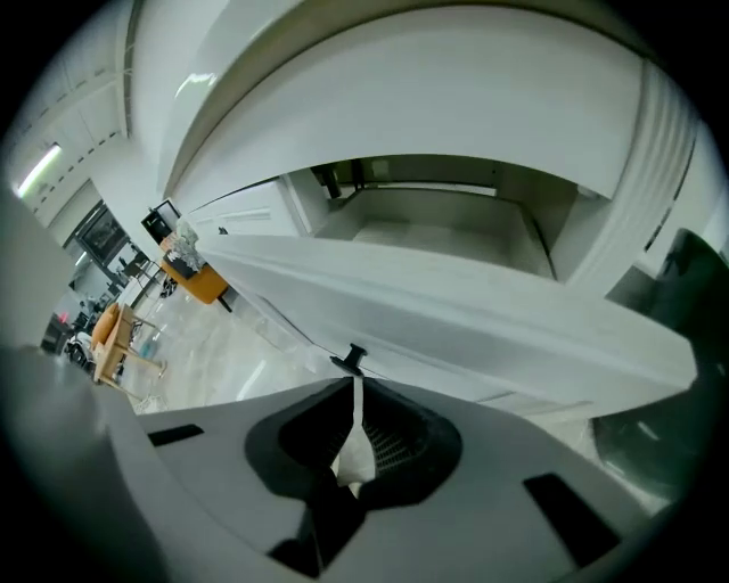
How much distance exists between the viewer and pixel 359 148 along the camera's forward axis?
3.56 inches

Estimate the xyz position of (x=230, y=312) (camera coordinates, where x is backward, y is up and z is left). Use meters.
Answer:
(-1.001, -0.140, 0.899)

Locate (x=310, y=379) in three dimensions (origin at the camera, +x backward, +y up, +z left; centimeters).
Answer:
(-68.1, -38.0, 22.5)

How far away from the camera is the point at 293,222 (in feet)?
0.657

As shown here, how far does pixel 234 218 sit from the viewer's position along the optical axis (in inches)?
10.01

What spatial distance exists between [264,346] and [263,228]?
2.547ft

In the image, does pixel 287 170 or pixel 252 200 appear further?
pixel 252 200

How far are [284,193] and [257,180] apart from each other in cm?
3.3

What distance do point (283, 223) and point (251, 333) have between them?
2.993 ft

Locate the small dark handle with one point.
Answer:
(354, 359)

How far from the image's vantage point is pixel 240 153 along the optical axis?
0.124 meters

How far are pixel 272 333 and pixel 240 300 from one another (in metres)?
0.447

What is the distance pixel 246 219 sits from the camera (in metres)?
0.237

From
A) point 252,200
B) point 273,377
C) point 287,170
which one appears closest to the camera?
point 287,170

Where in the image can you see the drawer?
[478, 313]

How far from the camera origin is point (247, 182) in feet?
0.523

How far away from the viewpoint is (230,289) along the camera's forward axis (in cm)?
114.2

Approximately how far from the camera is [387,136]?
7.8 cm
